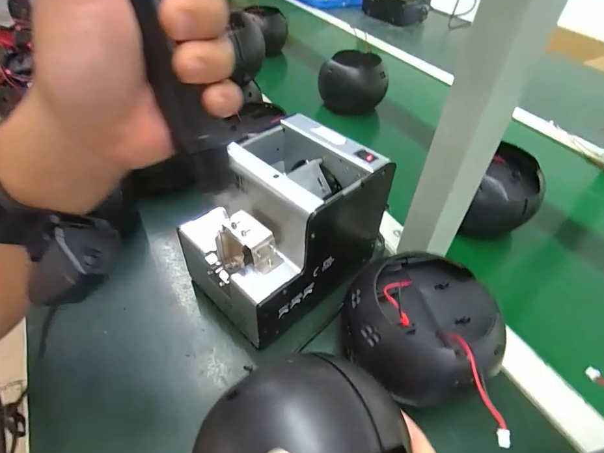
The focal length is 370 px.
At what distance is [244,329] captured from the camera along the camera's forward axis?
357 millimetres

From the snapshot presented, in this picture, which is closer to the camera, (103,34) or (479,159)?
(103,34)

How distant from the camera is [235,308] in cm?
35.1

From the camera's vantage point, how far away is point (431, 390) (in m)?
0.295

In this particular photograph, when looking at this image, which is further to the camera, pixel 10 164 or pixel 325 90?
pixel 325 90

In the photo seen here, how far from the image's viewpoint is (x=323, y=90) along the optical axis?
2.419 ft

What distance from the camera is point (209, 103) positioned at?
0.195 metres

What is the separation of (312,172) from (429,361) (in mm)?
195

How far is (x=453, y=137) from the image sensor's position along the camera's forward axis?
33.3 centimetres

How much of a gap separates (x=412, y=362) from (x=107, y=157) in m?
0.258

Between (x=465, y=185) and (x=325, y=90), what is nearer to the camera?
(x=465, y=185)

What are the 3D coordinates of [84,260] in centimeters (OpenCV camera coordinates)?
(-11.7, 1.8, 19.5)

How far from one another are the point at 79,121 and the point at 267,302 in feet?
0.639

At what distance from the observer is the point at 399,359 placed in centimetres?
29.4

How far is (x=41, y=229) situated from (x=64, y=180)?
0.033 m

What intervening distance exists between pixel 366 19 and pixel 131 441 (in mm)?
1342

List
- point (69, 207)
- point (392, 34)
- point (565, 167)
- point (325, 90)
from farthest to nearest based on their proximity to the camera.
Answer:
point (392, 34) → point (325, 90) → point (565, 167) → point (69, 207)

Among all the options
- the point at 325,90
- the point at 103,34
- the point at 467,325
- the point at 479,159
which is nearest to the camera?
the point at 103,34

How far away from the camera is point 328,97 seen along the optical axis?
29.63 inches

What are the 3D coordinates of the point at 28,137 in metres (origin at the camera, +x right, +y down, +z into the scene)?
(-0.140, -0.046, 0.184)

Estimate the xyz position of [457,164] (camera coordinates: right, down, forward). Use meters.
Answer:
(0.141, -0.056, 0.342)

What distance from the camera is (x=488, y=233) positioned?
1.580ft
